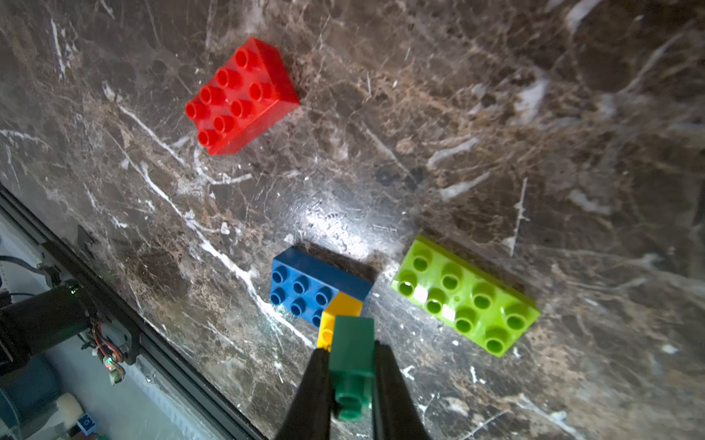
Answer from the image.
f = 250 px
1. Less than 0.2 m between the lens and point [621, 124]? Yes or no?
Yes.
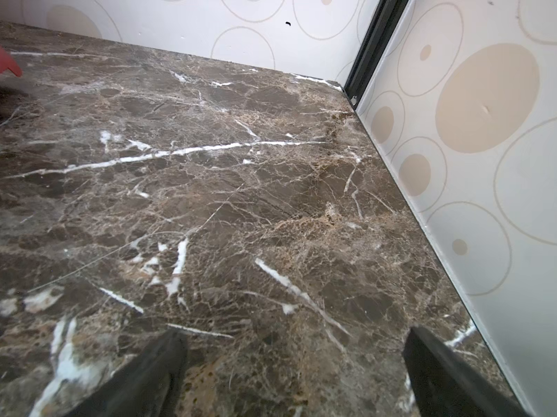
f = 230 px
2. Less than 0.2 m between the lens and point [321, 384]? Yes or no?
Yes.
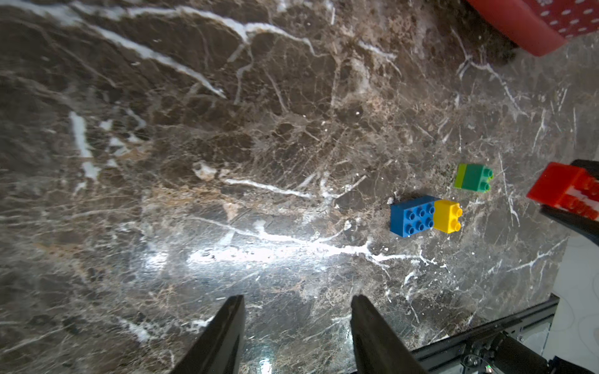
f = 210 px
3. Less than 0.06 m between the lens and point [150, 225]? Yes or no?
No.
